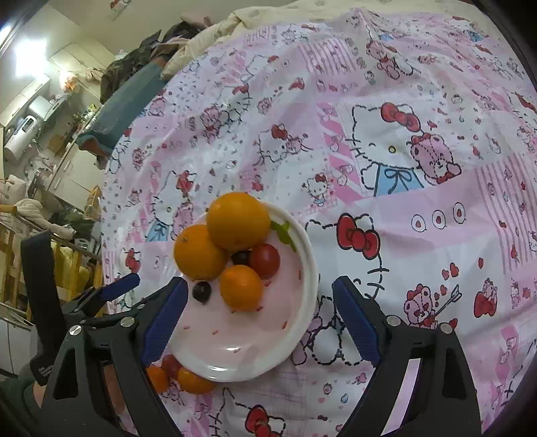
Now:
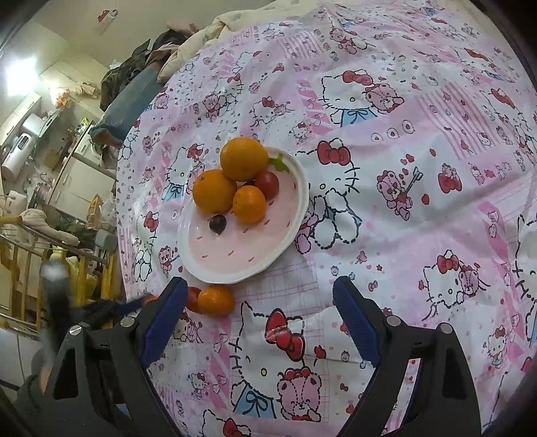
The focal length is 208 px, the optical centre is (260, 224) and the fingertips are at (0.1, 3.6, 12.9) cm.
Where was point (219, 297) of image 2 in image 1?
[199, 381]
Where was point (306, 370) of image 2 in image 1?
out of view
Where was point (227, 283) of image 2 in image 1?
[207, 378]
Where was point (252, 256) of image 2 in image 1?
[238, 347]
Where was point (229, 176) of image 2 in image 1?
[219, 244]
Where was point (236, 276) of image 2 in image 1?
[218, 372]
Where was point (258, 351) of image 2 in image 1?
[238, 432]
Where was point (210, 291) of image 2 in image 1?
[190, 373]
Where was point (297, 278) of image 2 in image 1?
[285, 387]
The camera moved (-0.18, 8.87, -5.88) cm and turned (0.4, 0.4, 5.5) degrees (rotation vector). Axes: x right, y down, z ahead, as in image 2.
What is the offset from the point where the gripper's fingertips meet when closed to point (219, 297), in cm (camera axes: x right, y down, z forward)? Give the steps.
Match in image 1: (199, 381)
Lens distortion: too large to triangulate
Depth ≈ 21.6 cm
Right of the camera ≈ -4.5 cm
Down from the camera ≈ 8.1 cm
Offset = (right, down, depth) − fingertips = (-4.5, 8.1, 21.6) − (0.1, 3.6, 12.9) = (-4.6, 4.5, 8.7) cm
Would the fingertips close on that exact spot? no
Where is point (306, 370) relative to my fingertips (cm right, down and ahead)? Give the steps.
Match in image 1: out of view, so can't triangulate
Depth ≈ 15.5 cm
Right of the camera ≈ 4.3 cm
Down from the camera ≈ 13.7 cm
Offset = (right, down, depth) − fingertips = (4.3, 13.7, 15.5) − (0.1, 3.6, 12.9) = (4.2, 10.1, 2.6) cm
Would the fingertips close on that exact spot? no
